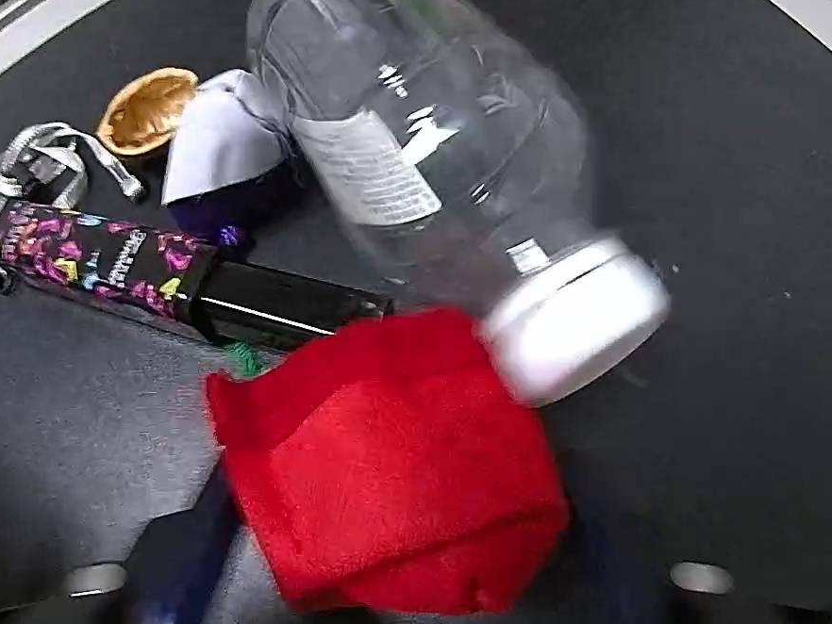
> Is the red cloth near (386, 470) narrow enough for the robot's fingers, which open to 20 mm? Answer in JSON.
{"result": false}
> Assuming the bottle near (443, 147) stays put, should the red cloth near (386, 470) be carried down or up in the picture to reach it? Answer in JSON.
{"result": "up"}
